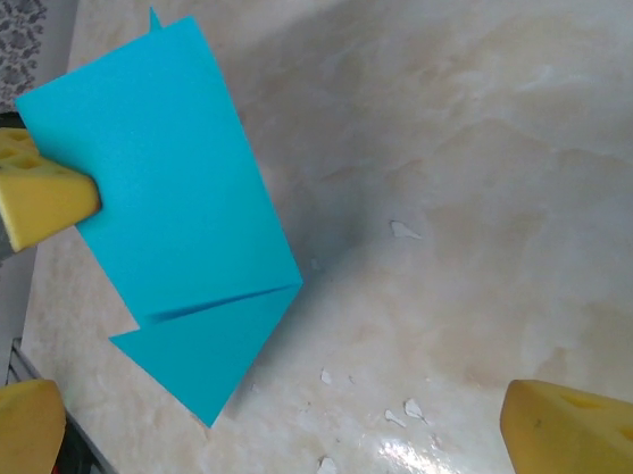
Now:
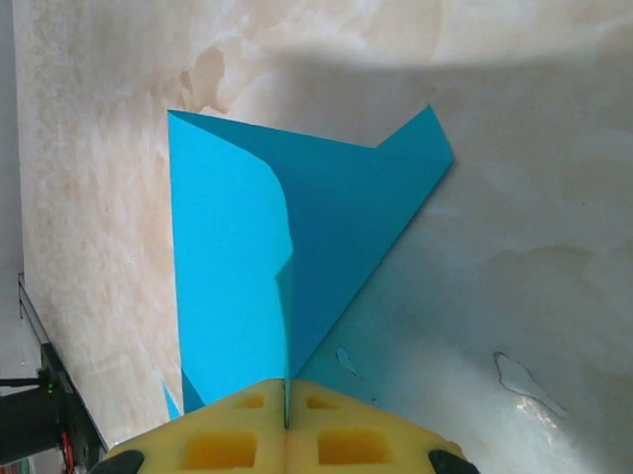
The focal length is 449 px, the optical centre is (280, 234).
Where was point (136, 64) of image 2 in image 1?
hidden
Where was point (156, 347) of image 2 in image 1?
hidden
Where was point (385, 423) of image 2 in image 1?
on the gripper
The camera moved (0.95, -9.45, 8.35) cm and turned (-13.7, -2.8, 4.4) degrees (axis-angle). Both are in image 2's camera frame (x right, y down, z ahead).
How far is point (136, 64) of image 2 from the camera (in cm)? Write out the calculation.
Same point in image 1: hidden, so can't triangulate
Estimated depth ≈ 24.9 cm
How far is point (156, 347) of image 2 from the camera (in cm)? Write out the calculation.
Same point in image 1: hidden, so can't triangulate
Estimated depth ≈ 25.8 cm
